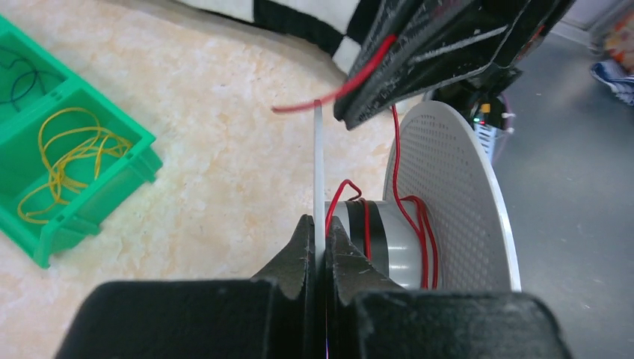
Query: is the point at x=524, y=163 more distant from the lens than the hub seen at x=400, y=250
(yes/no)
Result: Yes.
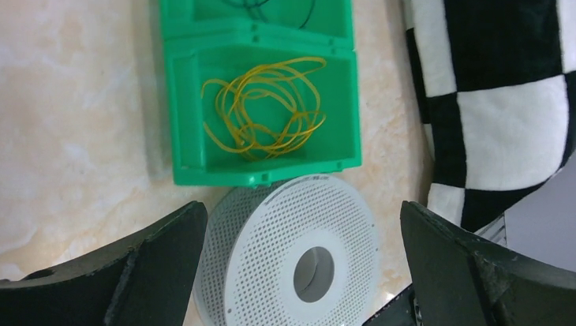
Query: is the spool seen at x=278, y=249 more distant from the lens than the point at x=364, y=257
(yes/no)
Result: No.
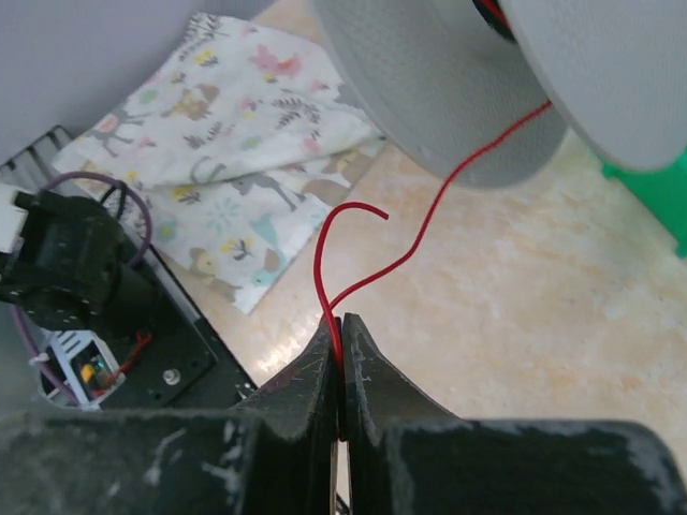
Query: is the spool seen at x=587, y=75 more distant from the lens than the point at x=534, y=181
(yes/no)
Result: No.
